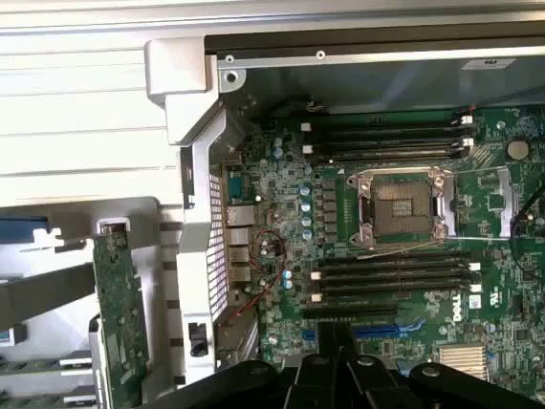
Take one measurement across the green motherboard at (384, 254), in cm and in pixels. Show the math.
Physical span ≈ 24.9 cm
Opposite edges: (251, 257), (509, 252)
Span in pixels = √((509 − 251)² + (257 − 252)²) = 258 px
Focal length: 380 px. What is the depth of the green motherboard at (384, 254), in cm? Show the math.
Depth = focal length × physical span / span in pixels = 380 × 24.9 / 258 = 36.7 cm
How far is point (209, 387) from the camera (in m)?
0.094
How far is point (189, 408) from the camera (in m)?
0.085
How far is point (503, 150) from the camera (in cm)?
35.7
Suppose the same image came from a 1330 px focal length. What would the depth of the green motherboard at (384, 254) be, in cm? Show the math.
Depth = focal length × physical span / span in pixels = 1330 × 24.9 / 258 = 128.4 cm
